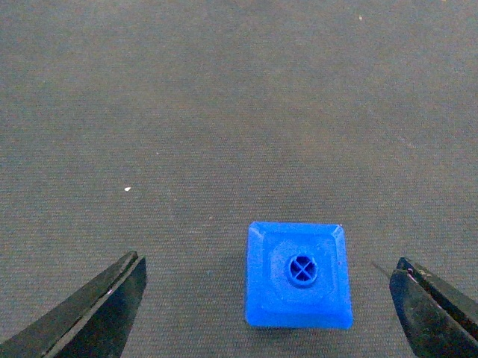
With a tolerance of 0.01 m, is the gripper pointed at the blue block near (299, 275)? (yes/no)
no
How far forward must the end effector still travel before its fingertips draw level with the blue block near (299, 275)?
1.6 cm
